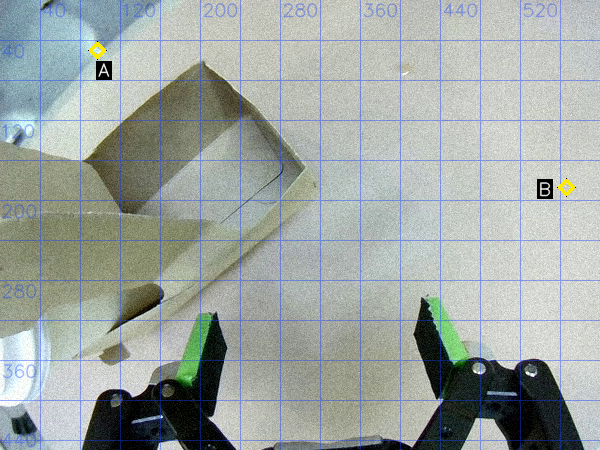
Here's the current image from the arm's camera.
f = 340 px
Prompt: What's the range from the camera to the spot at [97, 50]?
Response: approx. 1.413 m

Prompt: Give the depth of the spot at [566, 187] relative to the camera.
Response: approx. 0.215 m

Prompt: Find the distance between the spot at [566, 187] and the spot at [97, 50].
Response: approx. 2.001 m

